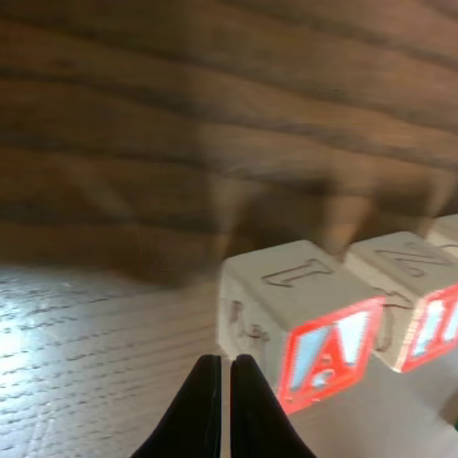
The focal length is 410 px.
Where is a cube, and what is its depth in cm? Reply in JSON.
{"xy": [298, 309], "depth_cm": 9.2}
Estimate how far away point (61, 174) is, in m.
0.081
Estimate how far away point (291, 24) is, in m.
0.092
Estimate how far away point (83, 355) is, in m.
0.103
